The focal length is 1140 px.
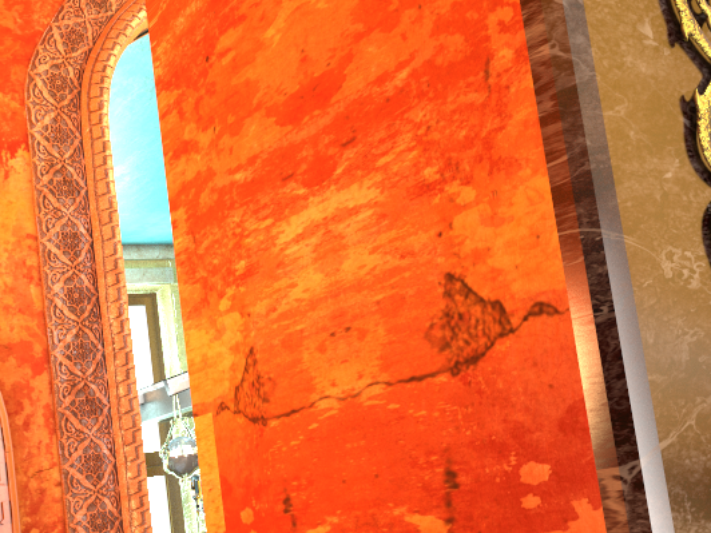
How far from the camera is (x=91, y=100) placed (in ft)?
14.8

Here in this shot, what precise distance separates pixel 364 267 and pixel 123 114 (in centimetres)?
739

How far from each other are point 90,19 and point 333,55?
10.1ft

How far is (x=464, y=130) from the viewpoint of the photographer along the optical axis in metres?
1.54

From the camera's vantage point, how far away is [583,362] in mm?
1357

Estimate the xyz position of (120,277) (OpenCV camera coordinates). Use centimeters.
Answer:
(-86, 4, 439)

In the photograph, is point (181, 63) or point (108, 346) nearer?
point (181, 63)

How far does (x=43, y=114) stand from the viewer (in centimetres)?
446

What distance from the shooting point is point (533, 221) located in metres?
1.43

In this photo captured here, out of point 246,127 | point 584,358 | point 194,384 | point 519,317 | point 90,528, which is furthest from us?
point 90,528

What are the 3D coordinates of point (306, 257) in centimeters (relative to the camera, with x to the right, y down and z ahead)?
(-8, -1, 188)

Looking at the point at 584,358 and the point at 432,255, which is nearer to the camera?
the point at 584,358

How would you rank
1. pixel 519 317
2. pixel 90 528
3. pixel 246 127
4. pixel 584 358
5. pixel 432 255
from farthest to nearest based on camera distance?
pixel 90 528 > pixel 246 127 > pixel 432 255 > pixel 519 317 > pixel 584 358

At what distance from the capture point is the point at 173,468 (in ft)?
31.1

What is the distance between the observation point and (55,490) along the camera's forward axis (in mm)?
4178

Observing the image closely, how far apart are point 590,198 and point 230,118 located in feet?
2.94

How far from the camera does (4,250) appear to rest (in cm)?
429

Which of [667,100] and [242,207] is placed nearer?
[667,100]

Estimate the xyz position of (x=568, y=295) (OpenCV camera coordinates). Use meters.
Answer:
(0.26, 0.04, 1.38)

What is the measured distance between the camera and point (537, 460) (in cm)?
142

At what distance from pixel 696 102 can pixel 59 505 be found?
128 inches

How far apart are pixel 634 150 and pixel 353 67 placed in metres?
0.52

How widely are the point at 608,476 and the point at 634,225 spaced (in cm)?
31
